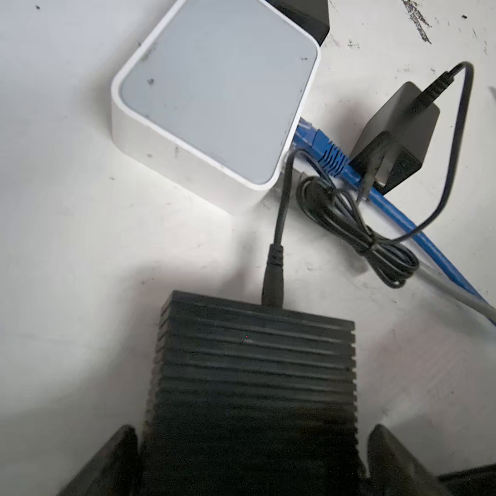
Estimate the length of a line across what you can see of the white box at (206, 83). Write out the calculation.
Real span ~ 6.8 cm
Edges: (140, 45), (292, 133)
Span in the image = sqrt((292 - 140)**2 + (133 - 45)**2) = 176 px
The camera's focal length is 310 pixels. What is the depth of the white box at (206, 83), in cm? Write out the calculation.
Distance = focal length * real span / span in the image = 310 * 6.8 / 176 = 12.0 cm
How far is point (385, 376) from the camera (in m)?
0.14
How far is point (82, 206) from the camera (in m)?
0.11
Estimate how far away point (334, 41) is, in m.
0.21
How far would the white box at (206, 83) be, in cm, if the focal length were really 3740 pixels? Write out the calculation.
Distance = focal length * real span / span in the image = 3740 * 6.8 / 176 = 144.5 cm
